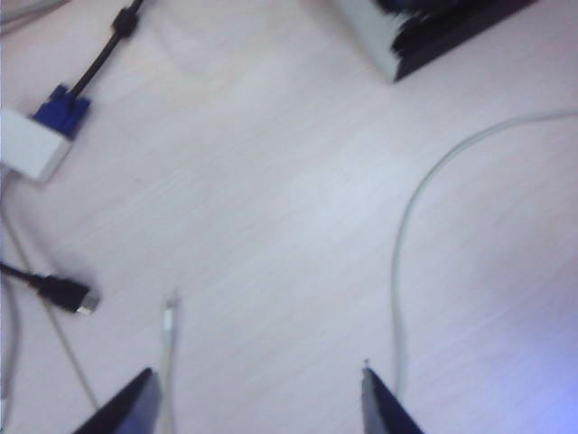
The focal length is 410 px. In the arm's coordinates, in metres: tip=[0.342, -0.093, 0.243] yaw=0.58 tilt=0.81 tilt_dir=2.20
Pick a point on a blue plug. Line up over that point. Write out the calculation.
Blue plug: pixel (61, 112)
Where the gripper would land: (295, 357)
Error right in the image ≈ -0.188 m
Error up in the image ≈ 0.180 m
Image right, in the arm's axes = (cos(yaw), sin(yaw)) = (cos(0.58), sin(0.58)) = (0.836, 0.548)
Image up, in the arm's axes = (-sin(yaw), cos(yaw)) = (-0.548, 0.836)
Move = error right × image right + error up × image up = -0.188 × (0.836, 0.548) + 0.180 × (-0.548, 0.836) = (-0.256, 0.047) m
New position = tip + move = (0.342, -0.093) + (-0.256, 0.047) = (0.086, -0.046) m
Distance to move = √((-0.256)² + 0.047²) = 0.260 m
Lined up before moving (within 0.02 m)? 0.260 ≥ 0.02, so no
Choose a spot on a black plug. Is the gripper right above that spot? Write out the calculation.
Black plug: pixel (69, 293)
Where the gripper would land: (295, 357)
Error right in the image ≈ -0.163 m
Error up in the image ≈ 0.040 m
Image right, in the arm's axes = (cos(yaw), sin(yaw)) = (cos(0.58), sin(0.58)) = (0.836, 0.548)
Image up, in the arm's axes = (-sin(yaw), cos(yaw)) = (-0.548, 0.836)
Move = error right × image right + error up × image up = -0.163 × (0.836, 0.548) + 0.040 × (-0.548, 0.836) = (-0.158, -0.056) m
New position = tip + move = (0.342, -0.093) + (-0.158, -0.056) = (0.184, -0.149) m
Distance to move = √((-0.158)² + (-0.056)²) = 0.168 m
Lined up (within 0.02 m)? 0.168 ≥ 0.02, so no
